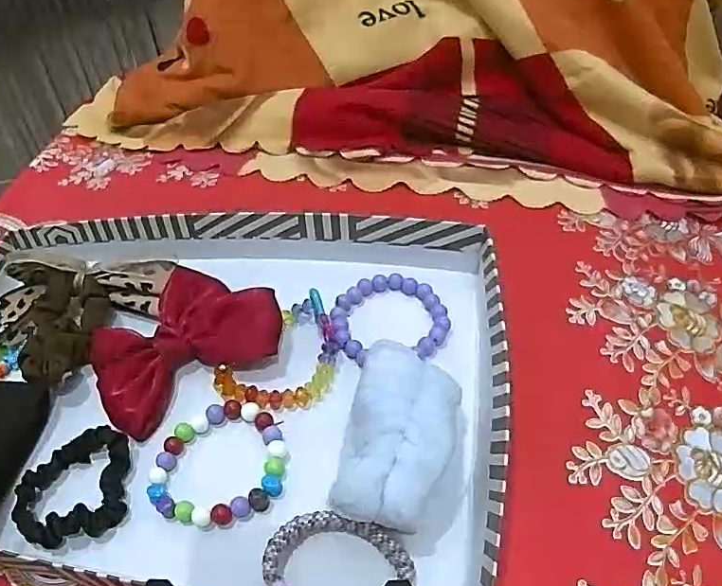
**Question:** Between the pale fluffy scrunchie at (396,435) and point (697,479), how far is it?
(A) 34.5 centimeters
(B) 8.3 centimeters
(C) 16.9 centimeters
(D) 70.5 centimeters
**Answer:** C

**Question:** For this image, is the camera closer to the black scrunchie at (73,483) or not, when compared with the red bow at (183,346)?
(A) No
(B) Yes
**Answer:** B

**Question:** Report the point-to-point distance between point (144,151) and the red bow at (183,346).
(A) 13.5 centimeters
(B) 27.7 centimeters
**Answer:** B

